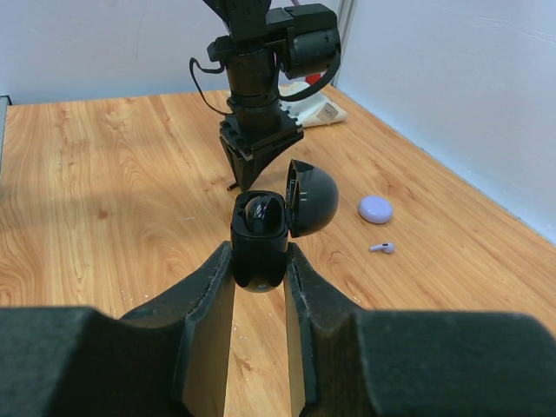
Using depth, how far is the point at (50, 239) from the point at (270, 140)? [centimeters] Reply in plain English. Taking depth into account, the point at (50, 239) and the point at (270, 140) are 28.7 centimetres apart.
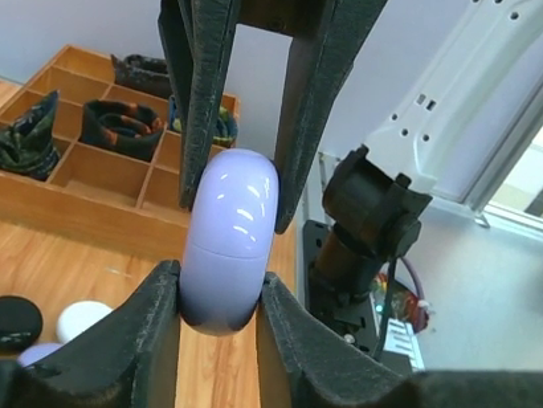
Using depth, how far is the point at (282, 142) from the point at (224, 69)? [centimeters] Reply in plain English. Taking depth into account, the point at (282, 142) and the point at (224, 69) are 2.8 centimetres apart.
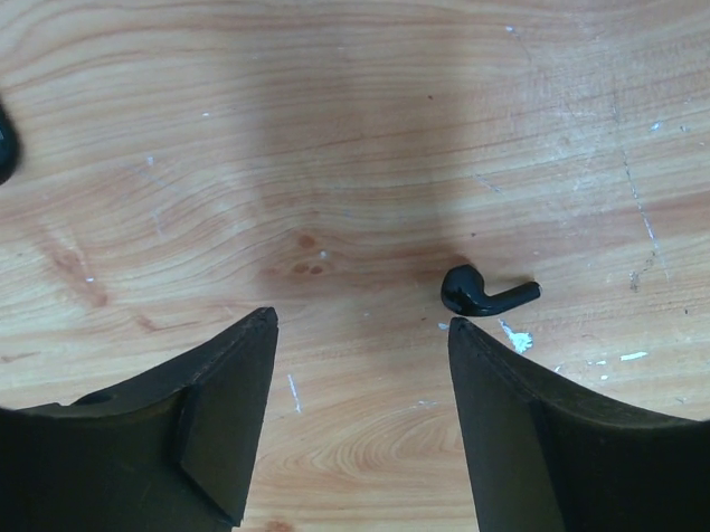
Using depth, how far is the point at (606, 183) from the point at (168, 64)? [centimeters] Reply in plain English. Taking depth into account, the point at (606, 183) and the point at (168, 64) are 13.3 centimetres apart.
